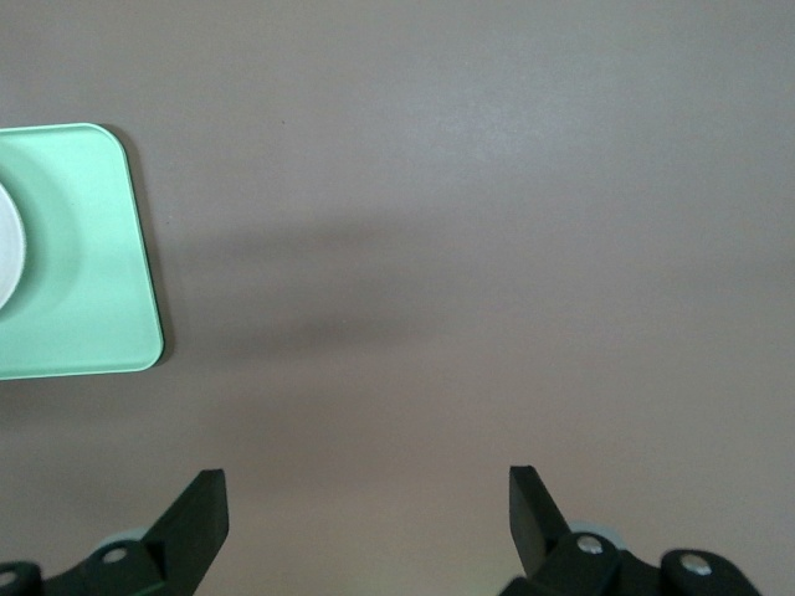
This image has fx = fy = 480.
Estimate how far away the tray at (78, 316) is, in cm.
52.6
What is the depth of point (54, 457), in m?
0.58
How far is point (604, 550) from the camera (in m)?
0.10
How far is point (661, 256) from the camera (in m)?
0.51
